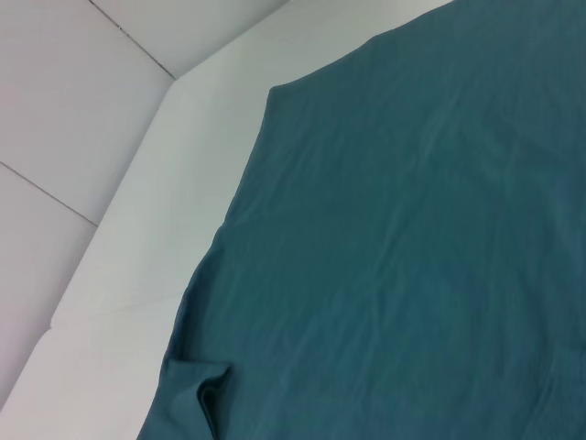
Weighing the spot at <292, 35> against the spot at <393, 346> for camera distance, the nearer is the spot at <393, 346>.
The z-distance from the camera to the spot at <504, 123> is 44 cm.
Measured from the camera, the spot at <201, 63> sits behind the spot at <493, 368> by 78 cm.
